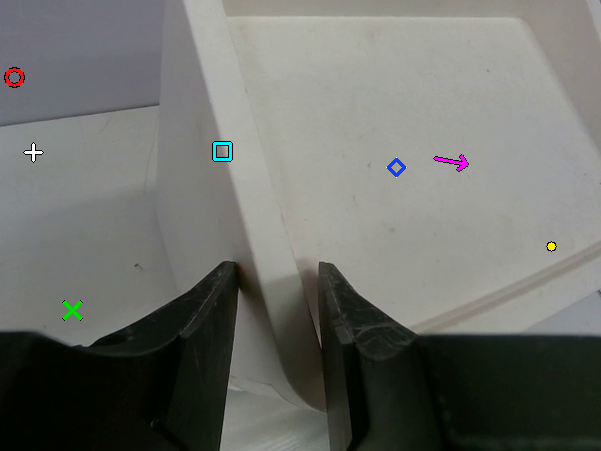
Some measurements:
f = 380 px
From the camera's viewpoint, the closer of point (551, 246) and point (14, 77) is point (551, 246).
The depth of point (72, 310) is 32.2 centimeters.
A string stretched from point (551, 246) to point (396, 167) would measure 10.0 centimeters.
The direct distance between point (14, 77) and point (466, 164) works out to 35.9 centimeters.
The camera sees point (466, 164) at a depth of 20.4 centimeters.
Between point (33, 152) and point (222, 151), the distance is 32.2 centimeters.
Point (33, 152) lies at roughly 35.2 centimeters from the camera.
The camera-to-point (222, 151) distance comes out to 12.8 centimeters.
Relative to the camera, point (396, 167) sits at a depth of 18.7 centimeters.
